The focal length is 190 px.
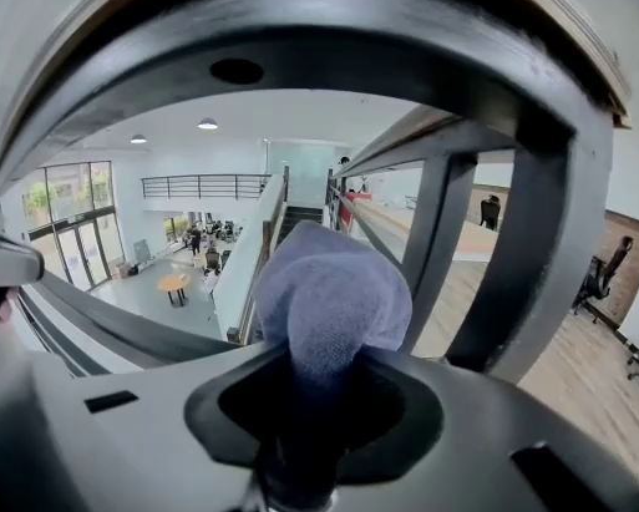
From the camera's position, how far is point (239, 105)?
4572 mm

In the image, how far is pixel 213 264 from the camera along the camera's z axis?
6.109 meters

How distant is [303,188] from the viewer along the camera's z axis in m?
7.147

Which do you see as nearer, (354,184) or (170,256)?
(354,184)

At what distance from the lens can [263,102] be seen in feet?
15.072

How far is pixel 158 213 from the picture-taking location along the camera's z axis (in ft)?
22.950

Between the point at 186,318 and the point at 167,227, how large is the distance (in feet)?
21.532

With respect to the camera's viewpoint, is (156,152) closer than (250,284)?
No

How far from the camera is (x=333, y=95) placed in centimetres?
447.4

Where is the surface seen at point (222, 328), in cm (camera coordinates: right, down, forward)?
(-153.5, 115.8, 269.7)

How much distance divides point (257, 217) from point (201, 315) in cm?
332.9

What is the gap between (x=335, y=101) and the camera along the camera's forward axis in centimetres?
456.8

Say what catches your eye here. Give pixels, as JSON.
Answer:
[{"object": "black corner post", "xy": [525, 259]}, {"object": "cloth", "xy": [331, 294]}]

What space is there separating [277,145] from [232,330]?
6.810 metres

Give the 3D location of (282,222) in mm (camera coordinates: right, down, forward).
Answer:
(-1123, -1012, 5536)

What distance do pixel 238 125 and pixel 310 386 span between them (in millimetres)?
6947

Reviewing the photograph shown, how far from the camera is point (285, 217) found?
222.88 inches
